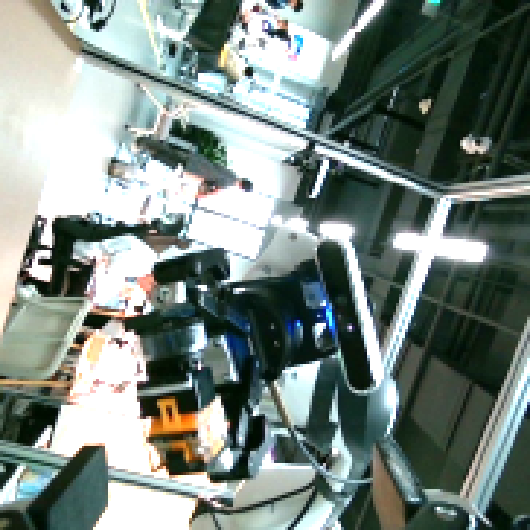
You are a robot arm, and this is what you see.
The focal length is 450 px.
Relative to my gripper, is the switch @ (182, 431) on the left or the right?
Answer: left
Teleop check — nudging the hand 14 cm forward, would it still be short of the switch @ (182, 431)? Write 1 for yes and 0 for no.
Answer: 0
